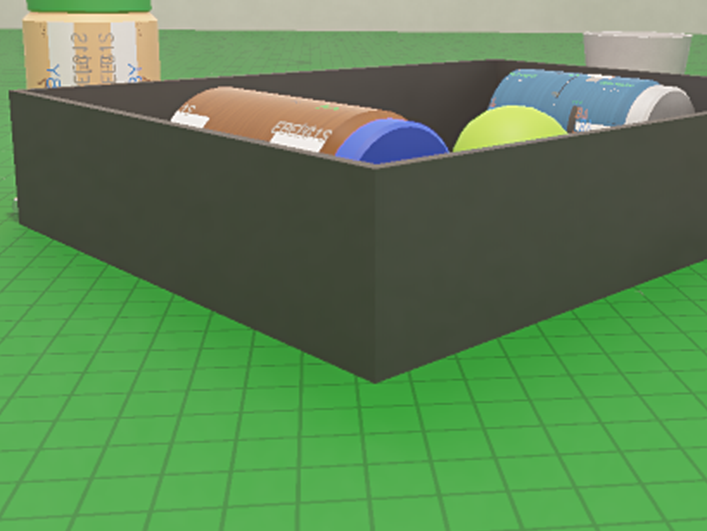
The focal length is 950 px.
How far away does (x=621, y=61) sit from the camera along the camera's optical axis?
0.70m

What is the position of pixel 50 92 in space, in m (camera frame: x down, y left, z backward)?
(-0.096, 0.167, -0.538)

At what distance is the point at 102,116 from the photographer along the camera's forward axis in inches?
17.68

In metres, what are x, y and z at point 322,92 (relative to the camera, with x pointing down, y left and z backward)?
(-0.121, 0.022, -0.659)

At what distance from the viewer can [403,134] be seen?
40.1 cm

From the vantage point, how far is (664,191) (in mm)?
429

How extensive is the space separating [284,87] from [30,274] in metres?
0.24

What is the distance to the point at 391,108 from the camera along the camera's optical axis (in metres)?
0.70

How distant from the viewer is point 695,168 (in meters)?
0.44

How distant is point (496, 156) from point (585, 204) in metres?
0.06

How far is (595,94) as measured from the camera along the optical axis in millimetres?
578

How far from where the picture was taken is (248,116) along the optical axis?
1.469 feet

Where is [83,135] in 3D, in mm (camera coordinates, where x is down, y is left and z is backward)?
(-63, 130, -468)

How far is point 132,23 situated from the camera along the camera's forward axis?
24.35 inches

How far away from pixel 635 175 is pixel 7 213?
365 millimetres
